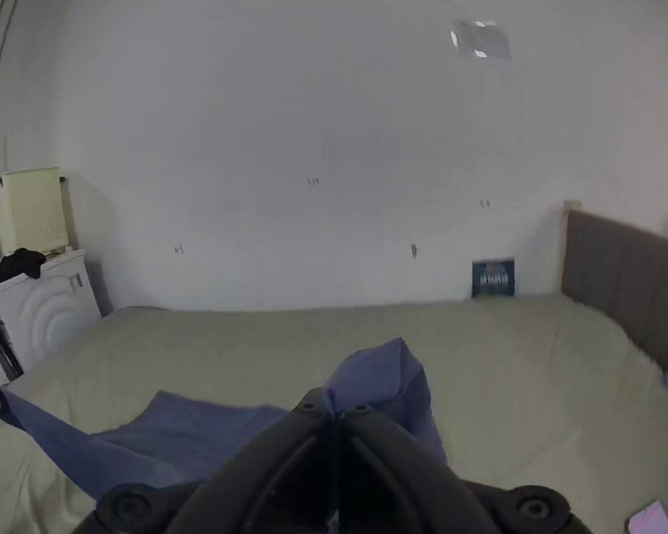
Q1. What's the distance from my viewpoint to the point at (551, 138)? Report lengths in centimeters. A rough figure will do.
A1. 81

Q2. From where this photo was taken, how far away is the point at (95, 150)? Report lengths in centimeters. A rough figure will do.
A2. 109

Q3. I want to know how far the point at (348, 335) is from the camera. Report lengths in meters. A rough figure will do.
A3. 0.84

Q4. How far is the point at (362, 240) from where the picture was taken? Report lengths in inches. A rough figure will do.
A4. 41

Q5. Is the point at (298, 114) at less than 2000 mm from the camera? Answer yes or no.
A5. yes

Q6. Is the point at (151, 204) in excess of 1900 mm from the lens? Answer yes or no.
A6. no

